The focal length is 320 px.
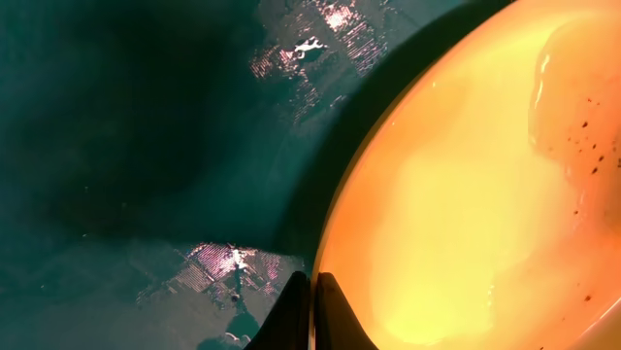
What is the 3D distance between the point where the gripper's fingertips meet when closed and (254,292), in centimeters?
2.5

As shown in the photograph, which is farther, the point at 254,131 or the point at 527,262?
the point at 527,262

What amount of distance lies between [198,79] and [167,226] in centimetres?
4.4

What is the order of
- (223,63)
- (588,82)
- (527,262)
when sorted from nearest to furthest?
(223,63) < (588,82) < (527,262)

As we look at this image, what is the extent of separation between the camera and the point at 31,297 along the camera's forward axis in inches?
3.61

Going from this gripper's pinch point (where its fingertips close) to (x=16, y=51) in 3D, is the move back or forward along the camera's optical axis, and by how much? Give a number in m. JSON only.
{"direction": "back", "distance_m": 0.023}

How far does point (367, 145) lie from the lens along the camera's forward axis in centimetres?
9.7

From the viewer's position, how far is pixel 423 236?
0.356ft

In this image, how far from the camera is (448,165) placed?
0.103 metres

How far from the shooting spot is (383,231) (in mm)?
104

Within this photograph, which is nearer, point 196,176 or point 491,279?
point 196,176

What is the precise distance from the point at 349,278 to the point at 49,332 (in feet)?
0.312

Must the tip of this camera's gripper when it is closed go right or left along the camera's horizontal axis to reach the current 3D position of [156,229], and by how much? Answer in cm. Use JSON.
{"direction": "left", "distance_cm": 4.6}

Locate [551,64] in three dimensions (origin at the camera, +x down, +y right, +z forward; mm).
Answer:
(-35, 76, 98)

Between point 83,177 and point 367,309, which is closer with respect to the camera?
point 83,177

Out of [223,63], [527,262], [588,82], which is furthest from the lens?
[527,262]

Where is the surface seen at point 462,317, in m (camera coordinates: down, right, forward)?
(0.056, 0.060, 0.125)

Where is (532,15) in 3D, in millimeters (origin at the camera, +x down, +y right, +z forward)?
(-49, 66, 94)

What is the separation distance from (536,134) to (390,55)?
0.193 feet

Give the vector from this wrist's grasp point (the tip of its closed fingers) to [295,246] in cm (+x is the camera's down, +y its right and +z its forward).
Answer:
(-1.0, -0.5, 1.2)

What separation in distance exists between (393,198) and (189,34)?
75mm

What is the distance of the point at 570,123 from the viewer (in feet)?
0.353

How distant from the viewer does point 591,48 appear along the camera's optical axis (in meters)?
0.100

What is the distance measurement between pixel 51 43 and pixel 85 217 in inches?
1.78

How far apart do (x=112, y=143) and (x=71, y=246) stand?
0.034 metres

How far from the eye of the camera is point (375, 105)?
96mm

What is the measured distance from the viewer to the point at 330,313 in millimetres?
67
